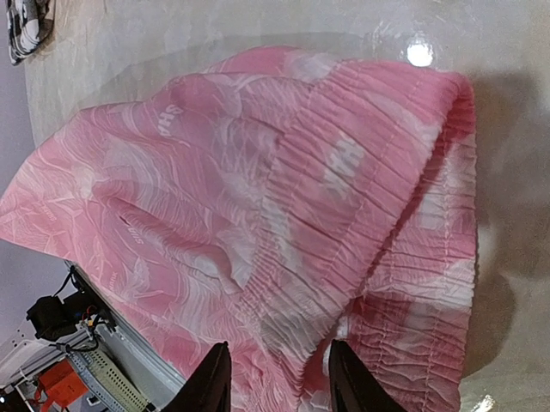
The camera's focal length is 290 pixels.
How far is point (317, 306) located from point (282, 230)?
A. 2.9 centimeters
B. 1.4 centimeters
A
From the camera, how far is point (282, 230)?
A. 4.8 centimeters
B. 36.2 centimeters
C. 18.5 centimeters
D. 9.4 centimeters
D
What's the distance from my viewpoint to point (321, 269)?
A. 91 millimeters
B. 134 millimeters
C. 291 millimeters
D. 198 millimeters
A
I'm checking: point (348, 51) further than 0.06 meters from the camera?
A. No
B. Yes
B
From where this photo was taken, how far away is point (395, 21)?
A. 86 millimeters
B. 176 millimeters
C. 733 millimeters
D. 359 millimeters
A
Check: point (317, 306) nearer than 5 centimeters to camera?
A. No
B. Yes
A
